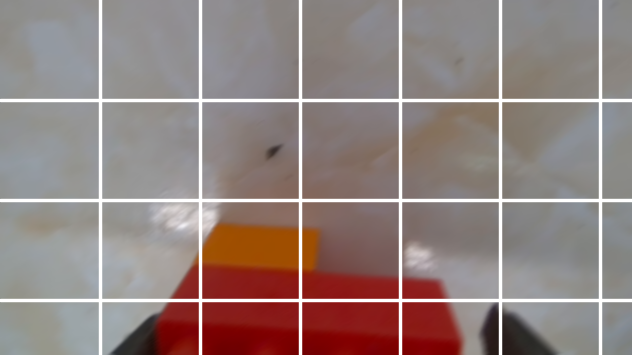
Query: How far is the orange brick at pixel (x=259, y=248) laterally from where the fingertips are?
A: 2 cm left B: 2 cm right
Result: A
